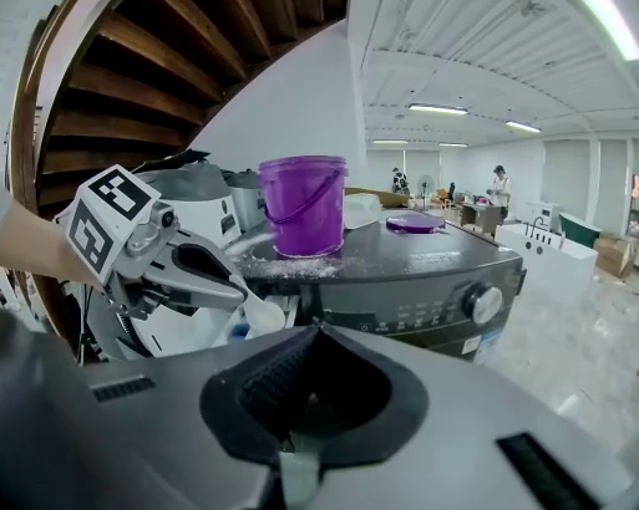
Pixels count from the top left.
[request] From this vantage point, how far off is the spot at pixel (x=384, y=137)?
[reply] Roughly 162.5 inches from the viewpoint.
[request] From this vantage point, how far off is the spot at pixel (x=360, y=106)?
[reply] Roughly 60.0 inches from the viewpoint.
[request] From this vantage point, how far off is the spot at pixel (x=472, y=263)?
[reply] Roughly 9.7 inches from the viewpoint.
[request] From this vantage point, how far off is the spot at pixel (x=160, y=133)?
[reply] Roughly 41.4 inches from the viewpoint.
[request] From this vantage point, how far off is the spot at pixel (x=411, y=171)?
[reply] Roughly 186.5 inches from the viewpoint.
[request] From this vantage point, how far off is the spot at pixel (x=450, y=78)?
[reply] Roughly 70.0 inches from the viewpoint.
